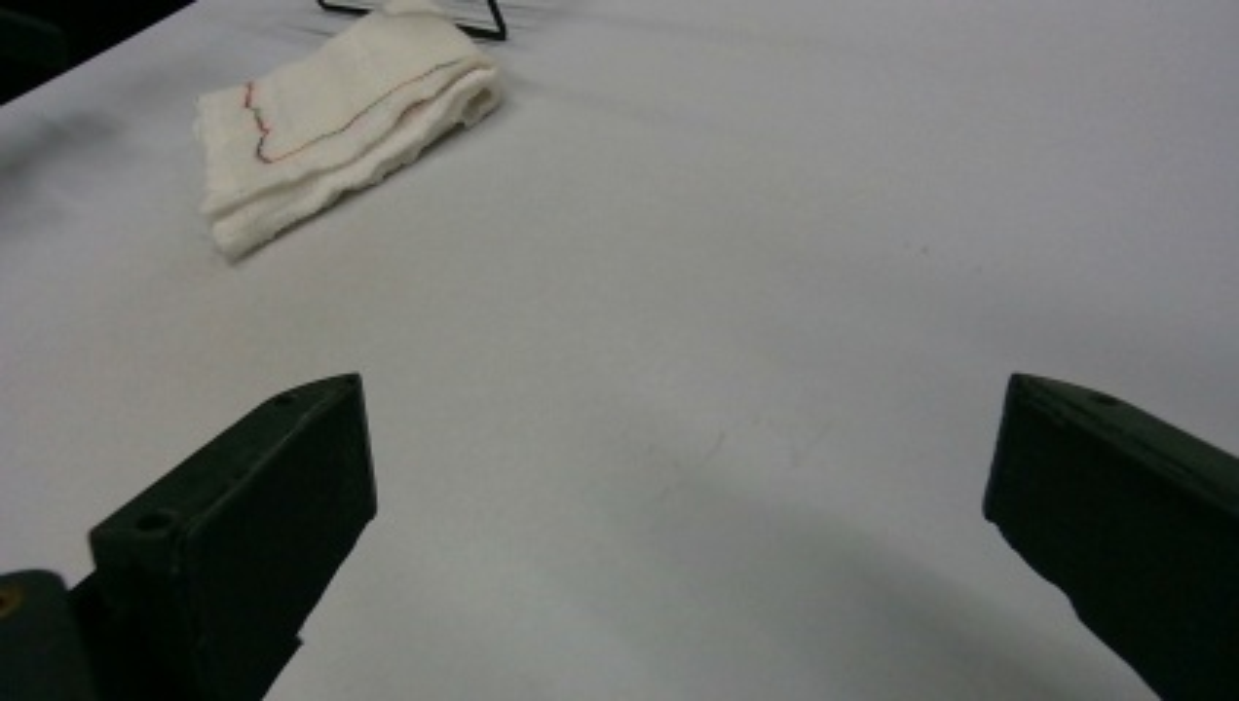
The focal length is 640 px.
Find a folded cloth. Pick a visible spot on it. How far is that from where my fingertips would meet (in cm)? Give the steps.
Where the fingertips would meet: pixel (668, 399), depth ≈ 11.2 cm
Folded cloth: pixel (337, 124), depth ≈ 28.1 cm
Ahead = object depth - fingertip depth = 28.1 - 11.2 = 16.9 cm
Right of the fingertips ≈ -13.4 cm
Down from the fingertips ≈ -11.0 cm
Straight-line distance = sqrt(ahead^2 + right^2 + down^2) = sqrt(16.9^2 + (-13.4)^2 + (-11.0)^2) = 24.2 cm
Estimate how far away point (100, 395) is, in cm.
22.8
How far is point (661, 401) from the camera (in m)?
0.169
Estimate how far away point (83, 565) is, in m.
0.182
